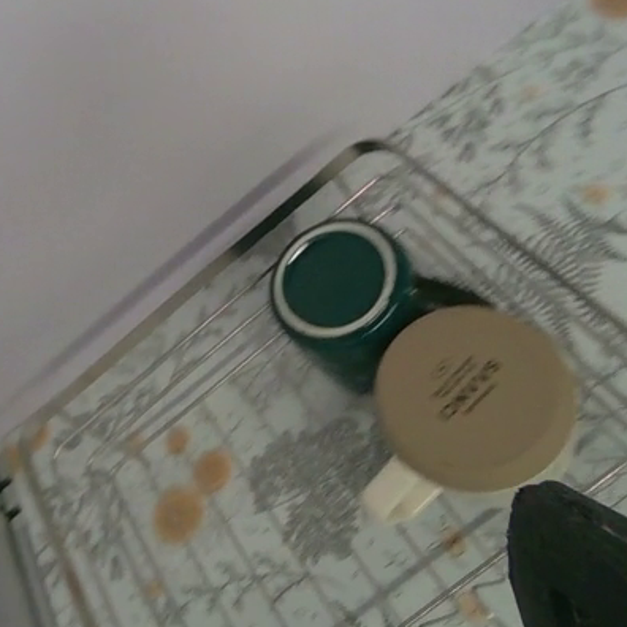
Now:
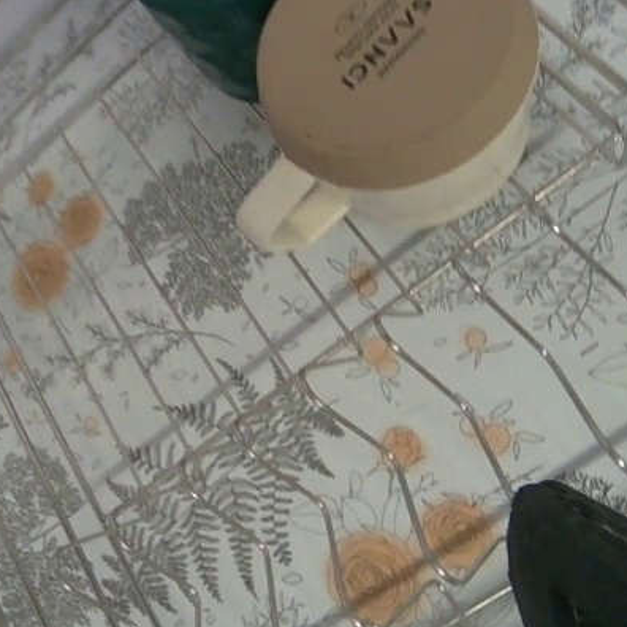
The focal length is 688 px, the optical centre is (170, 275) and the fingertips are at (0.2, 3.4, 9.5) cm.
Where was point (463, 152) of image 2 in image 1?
[526, 475]
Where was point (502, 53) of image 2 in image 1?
[552, 408]
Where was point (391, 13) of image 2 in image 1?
[471, 370]
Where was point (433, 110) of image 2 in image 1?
[505, 444]
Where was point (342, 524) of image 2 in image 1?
out of view
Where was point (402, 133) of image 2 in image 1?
[483, 458]
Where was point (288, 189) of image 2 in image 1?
[401, 483]
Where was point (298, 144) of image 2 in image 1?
[408, 455]
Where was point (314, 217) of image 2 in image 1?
[417, 498]
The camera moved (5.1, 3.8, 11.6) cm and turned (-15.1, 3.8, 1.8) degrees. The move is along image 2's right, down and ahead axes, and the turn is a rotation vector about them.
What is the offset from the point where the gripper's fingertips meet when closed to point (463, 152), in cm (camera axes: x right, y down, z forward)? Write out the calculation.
In image 1: (526, 475)
Lens distortion: small
Corrected for the turn = (526, 475) rotated by (15.1, -3.8, -1.8) degrees = (461, 275)
Disparity in y = 275 - 152 = 123 px
Pixels from centre = 275 - 275 = 0 px
Depth = (focal length × move down - pixels from centre × move ahead) / disparity = (688 × 3.8 - 0 × 11.6) / 123 = (2614.4 - 0) / 123 = 2614.4 / 123 = 21.3 cm
Right of the camera = (x - centre x) × depth / focal length = (463 - 170) × 21.3 / 688 = 9.1 cm
Down from the camera = (y - centre y) × depth / focal length = (152 - 275) × 21.3 / 688 = -3.8 cm
Offset = (right, down, depth) - fingertips = (9.1, -3.8, 21.3) - (0.2, 3.4, 9.5) = (8.9, -7.2, 11.8) cm
Is that point where the fingertips would close? no
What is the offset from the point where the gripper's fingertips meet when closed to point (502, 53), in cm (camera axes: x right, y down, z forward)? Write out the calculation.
In image 1: (552, 408)
Lens distortion: small
Corrected for the turn = (552, 408) rotated by (15.1, -3.8, -1.8) degrees = (491, 213)
Disparity in y = 213 - 53 = 160 px
Pixels from centre = 213 - 275 = -62 px
Depth = (focal length × move down - pixels from centre × move ahead) / disparity = (688 × 3.8 - (-62) × 11.6) / 160 = (2614.4 - (-719.2)) / 160 = 3333.6 / 160 = 20.8 cm
Right of the camera = (x - centre x) × depth / focal length = (502 - 170) × 20.8 / 688 = 10.0 cm
Down from the camera = (y - centre y) × depth / focal length = (53 - 275) × 20.8 / 688 = -6.7 cm
Offset = (right, down, depth) - fingertips = (10.0, -6.7, 20.8) - (0.2, 3.4, 9.5) = (9.8, -10.1, 11.3) cm
Is that point where the fingertips would close? no
